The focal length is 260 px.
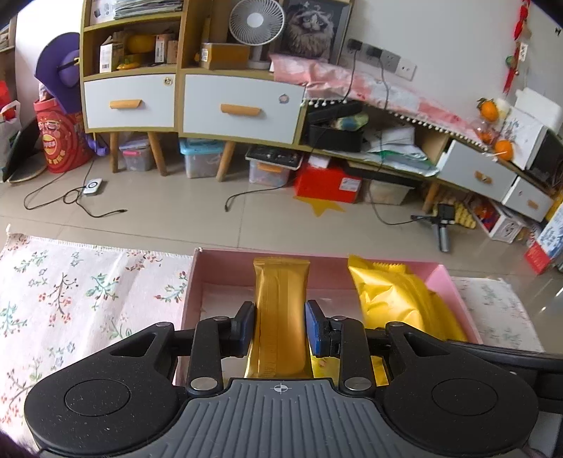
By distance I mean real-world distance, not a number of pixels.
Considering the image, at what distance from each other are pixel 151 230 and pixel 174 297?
22.86 inches

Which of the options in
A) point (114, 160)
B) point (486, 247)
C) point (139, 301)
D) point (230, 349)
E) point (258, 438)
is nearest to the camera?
point (258, 438)

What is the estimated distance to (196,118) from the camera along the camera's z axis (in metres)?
0.731

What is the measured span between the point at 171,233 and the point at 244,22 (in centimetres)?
71.1

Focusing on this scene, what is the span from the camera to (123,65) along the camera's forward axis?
60.1 cm

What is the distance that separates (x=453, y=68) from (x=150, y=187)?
4.477 ft

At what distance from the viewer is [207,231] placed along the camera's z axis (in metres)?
0.754

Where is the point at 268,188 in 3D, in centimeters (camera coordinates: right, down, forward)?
(-4.9, -20.4, 95.2)

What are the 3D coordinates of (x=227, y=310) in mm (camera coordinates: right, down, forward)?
(-46, 57, 215)

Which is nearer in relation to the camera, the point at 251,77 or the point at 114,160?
the point at 251,77

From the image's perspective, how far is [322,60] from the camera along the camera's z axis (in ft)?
2.667

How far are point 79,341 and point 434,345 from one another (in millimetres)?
247

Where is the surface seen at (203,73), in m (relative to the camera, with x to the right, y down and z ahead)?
(-0.229, -0.498, 0.626)

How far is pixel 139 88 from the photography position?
63.3 cm

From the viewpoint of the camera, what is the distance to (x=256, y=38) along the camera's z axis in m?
0.651

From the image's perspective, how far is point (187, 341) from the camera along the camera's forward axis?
0.292ft

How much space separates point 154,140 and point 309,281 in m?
0.831

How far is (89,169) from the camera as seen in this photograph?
0.852 meters

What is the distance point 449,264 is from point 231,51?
40.74 inches

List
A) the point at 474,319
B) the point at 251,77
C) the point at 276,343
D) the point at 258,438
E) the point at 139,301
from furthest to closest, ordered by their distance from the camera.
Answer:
the point at 251,77
the point at 474,319
the point at 139,301
the point at 276,343
the point at 258,438

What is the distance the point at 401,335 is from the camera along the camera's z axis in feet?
0.276

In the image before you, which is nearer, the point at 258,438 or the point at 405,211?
the point at 258,438

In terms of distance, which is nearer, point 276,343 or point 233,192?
point 276,343
